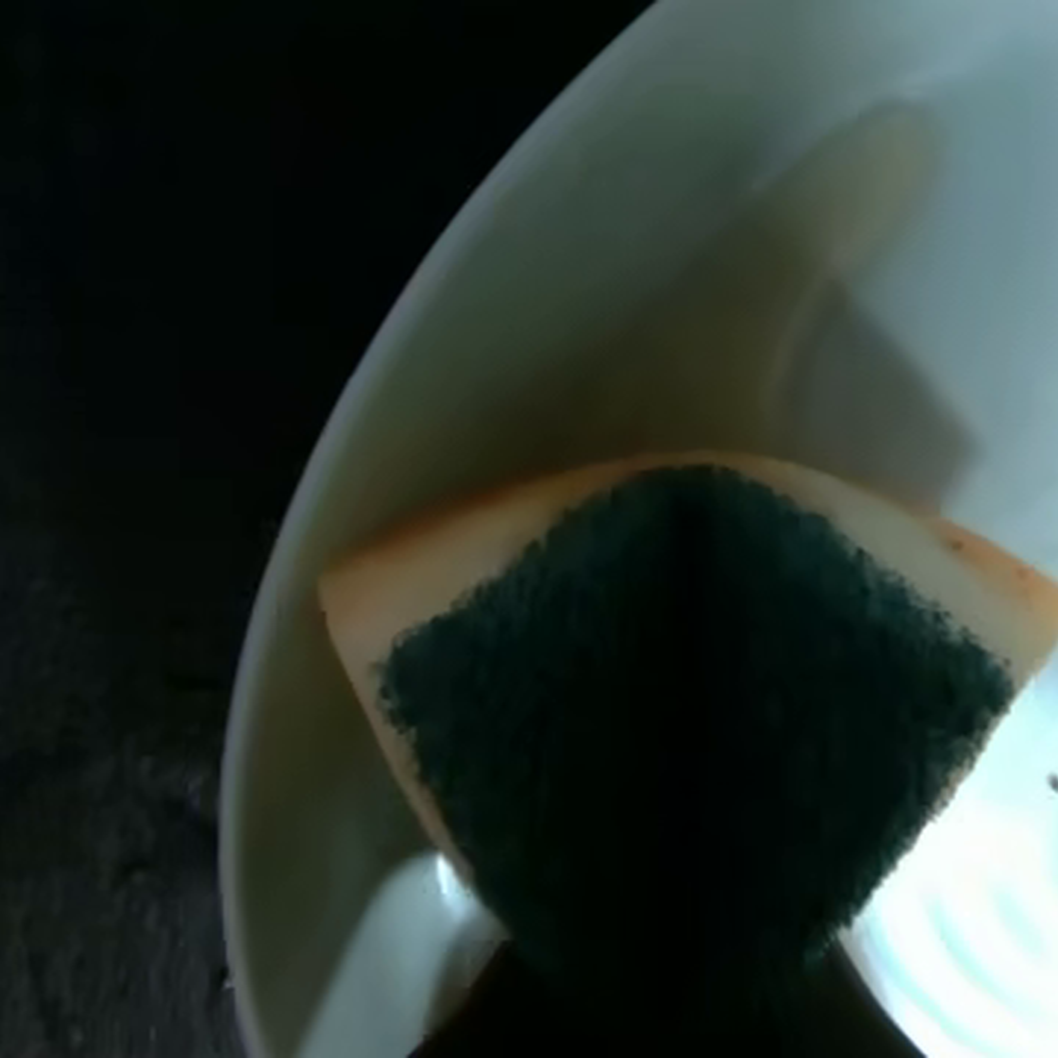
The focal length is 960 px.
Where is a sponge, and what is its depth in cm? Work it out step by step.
Pixel: (695, 656)
Opposite edges: (453, 509), (896, 860)
Size in the image = √((896 - 453)² + (860 - 509)²) = 565 px
True size ≈ 4.5 cm
Depth = focal length · true size / size in the image = 960 · 4.5 / 565 = 7.6 cm
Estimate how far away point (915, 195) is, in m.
0.081
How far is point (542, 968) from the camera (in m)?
0.066
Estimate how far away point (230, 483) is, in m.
0.085
